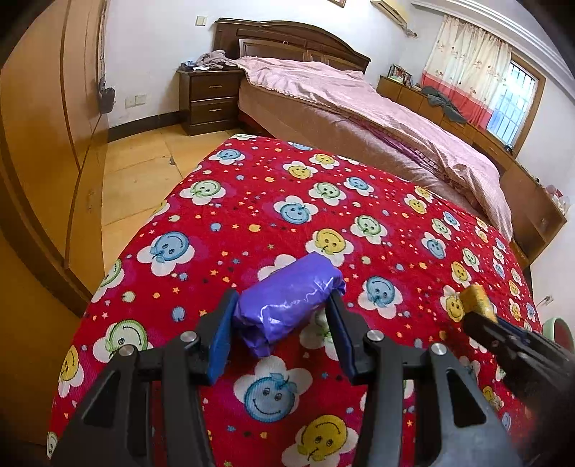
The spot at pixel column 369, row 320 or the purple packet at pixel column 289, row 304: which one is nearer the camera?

the purple packet at pixel column 289, row 304

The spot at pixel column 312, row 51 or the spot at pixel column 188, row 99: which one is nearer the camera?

the spot at pixel column 188, row 99

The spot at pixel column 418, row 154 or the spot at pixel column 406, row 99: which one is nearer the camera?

the spot at pixel column 418, row 154

